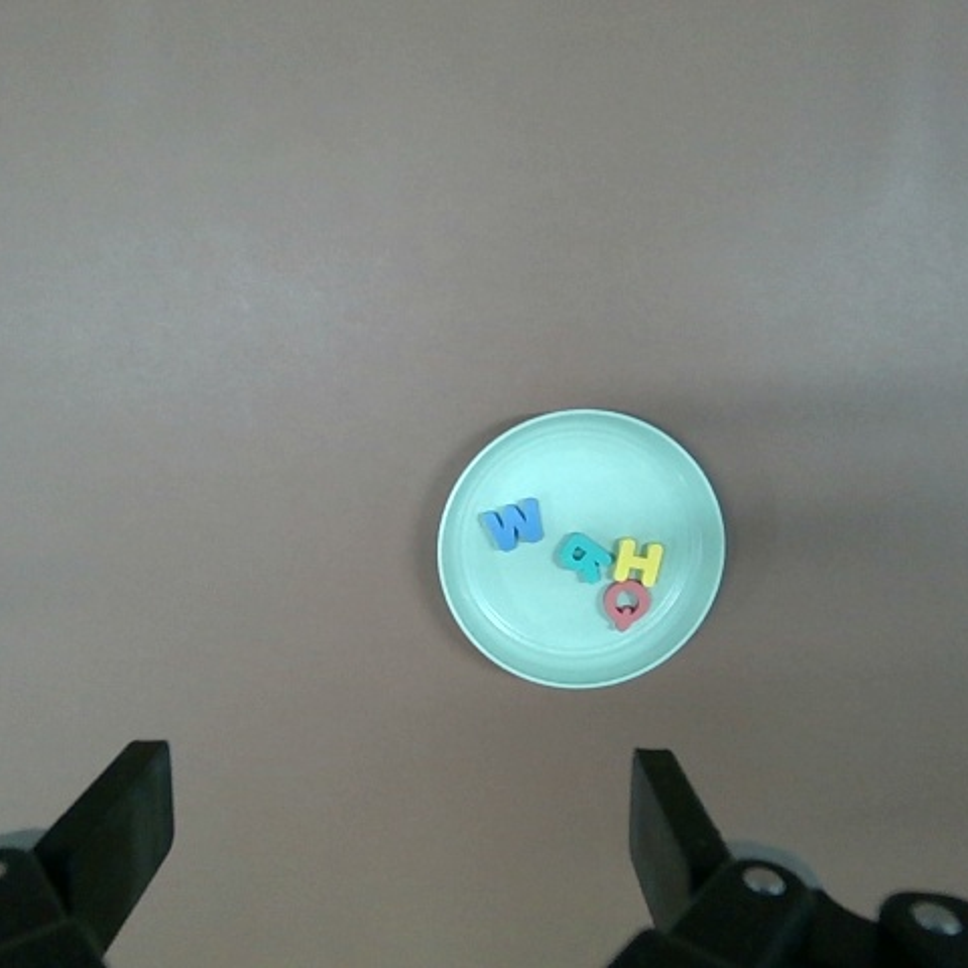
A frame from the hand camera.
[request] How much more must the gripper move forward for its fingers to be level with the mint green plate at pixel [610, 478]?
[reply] 39.8cm
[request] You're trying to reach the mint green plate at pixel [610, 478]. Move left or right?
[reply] Right
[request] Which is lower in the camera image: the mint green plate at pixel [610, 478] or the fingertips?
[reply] The fingertips
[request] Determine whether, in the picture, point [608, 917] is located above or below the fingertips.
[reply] Below
